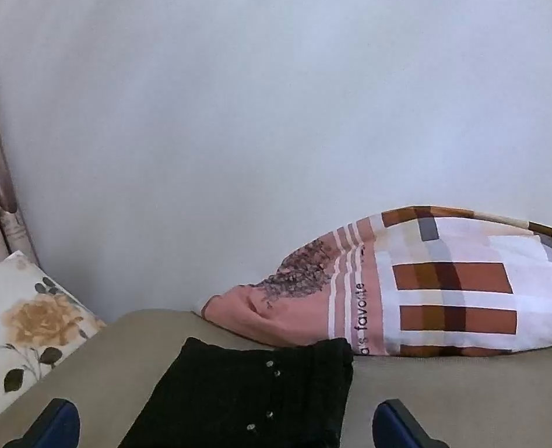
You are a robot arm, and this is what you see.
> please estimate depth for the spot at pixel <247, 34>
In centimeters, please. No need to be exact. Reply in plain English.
From the viewpoint of this photo, the spot at pixel <247, 34> is 62cm away.
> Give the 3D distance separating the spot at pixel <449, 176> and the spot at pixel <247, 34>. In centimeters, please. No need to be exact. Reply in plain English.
The Euclidean distance from the spot at pixel <449, 176> to the spot at pixel <247, 34> measures 45cm.
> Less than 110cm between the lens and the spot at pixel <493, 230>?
Yes
